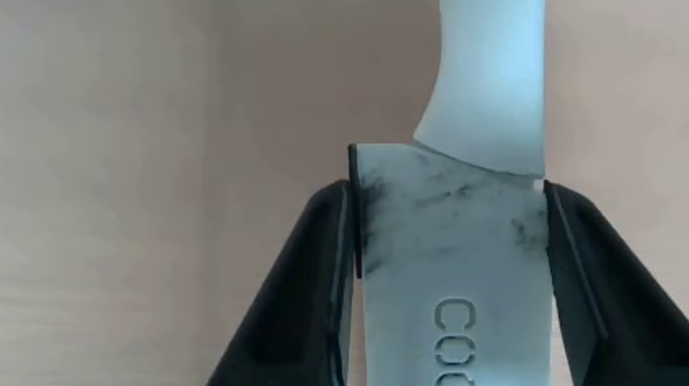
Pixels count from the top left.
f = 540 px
[INFO] farther item, the point at (x=484, y=157) vs the point at (x=15, y=340): The point at (x=15, y=340).
[INFO] measured depth of the point at (x=517, y=104): 0.117 m.
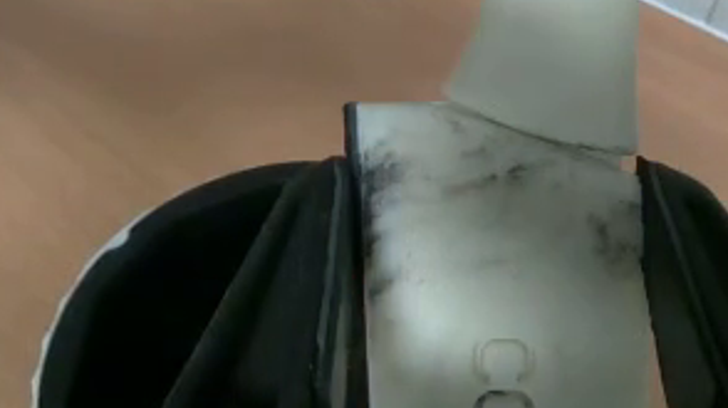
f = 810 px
[INFO] farther item, the point at (x=523, y=278) vs the point at (x=127, y=70): The point at (x=127, y=70).
[INFO] measured depth of the point at (x=650, y=208): 0.113 m.
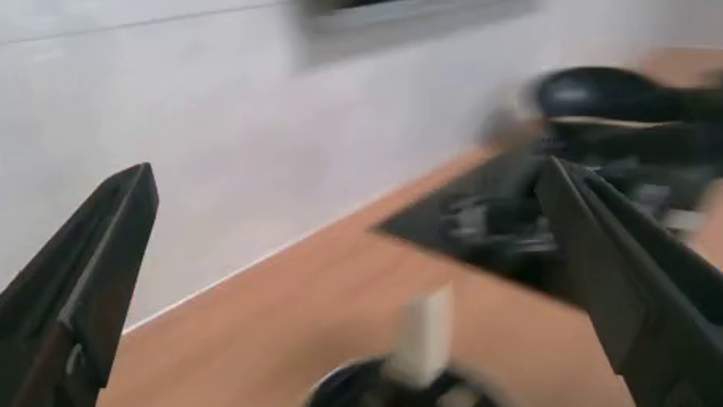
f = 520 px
[INFO] farther item, the point at (x=135, y=369) vs the point at (x=480, y=306): The point at (x=480, y=306).
[INFO] measured depth of the point at (x=178, y=129): 0.705 m.
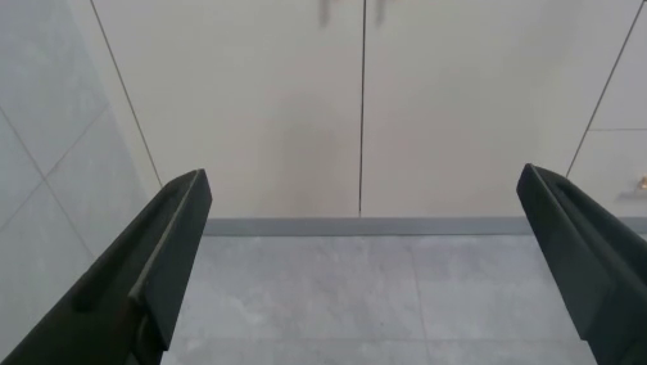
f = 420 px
[INFO] farther item, the point at (x=406, y=315) vs the point at (x=245, y=61): The point at (x=406, y=315).
[INFO] measured depth of the point at (x=284, y=276): 0.947 m.
